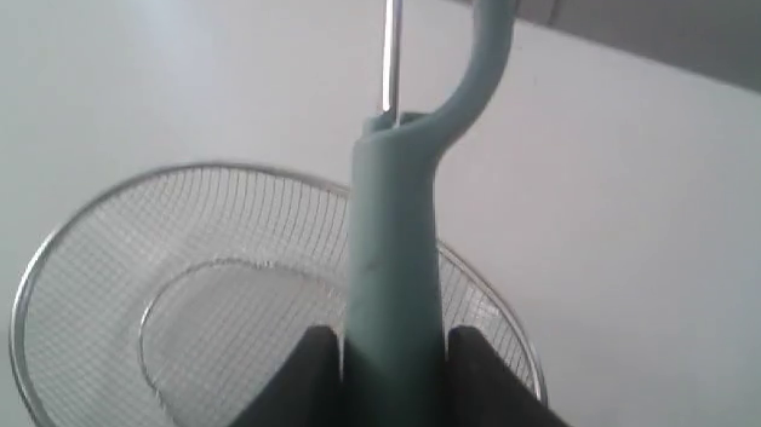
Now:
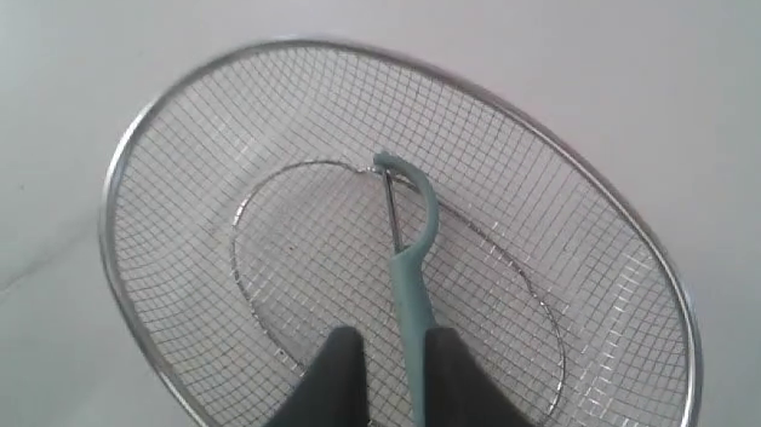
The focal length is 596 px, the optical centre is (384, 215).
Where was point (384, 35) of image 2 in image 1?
[272, 151]
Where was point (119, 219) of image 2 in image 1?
[29, 327]
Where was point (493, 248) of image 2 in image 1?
hidden
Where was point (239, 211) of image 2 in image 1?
[145, 311]
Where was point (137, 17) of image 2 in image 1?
[49, 150]
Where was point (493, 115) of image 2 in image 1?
hidden
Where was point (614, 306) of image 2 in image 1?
hidden
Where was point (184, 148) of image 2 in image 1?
[93, 260]
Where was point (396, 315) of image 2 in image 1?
hidden
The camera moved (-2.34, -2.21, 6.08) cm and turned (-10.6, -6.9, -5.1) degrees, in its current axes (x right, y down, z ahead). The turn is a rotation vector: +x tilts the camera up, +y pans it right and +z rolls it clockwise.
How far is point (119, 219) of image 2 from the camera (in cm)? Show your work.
In image 1: (29, 327)
Lens distortion: small
Corrected for the turn = (29, 327) rotated by (10.6, 6.9, 5.1) degrees = (121, 186)
Parallax in y = 186 − 219 = -33 px
Pixels from centre = 186 − 215 = -29 px
Depth = (focal length × move down − pixels from centre × move ahead) / parallax = (596 × (-2.21) − (-29) × 6.08) / (-33) = (-1317.16 − (-176.32)) / (-33) = -1140.84 / (-33) = 34.6 cm
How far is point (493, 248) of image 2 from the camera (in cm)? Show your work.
In image 1: hidden, so can't triangulate
Depth ≈ 35.0 cm
